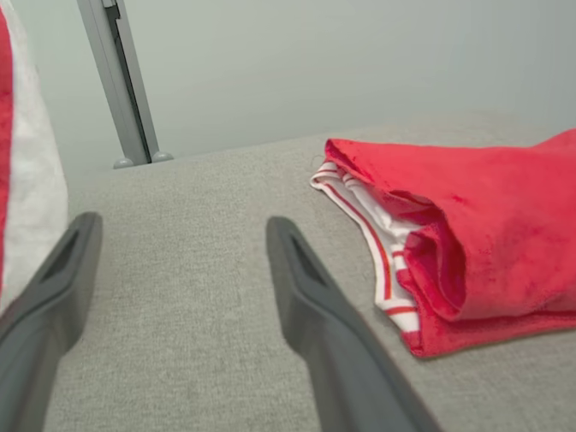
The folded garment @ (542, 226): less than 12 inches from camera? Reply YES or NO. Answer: YES
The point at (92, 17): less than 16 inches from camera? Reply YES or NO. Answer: NO
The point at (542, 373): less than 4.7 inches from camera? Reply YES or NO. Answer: NO
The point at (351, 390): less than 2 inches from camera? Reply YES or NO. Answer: NO
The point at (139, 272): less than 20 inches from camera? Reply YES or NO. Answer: YES
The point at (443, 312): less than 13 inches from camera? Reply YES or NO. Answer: YES
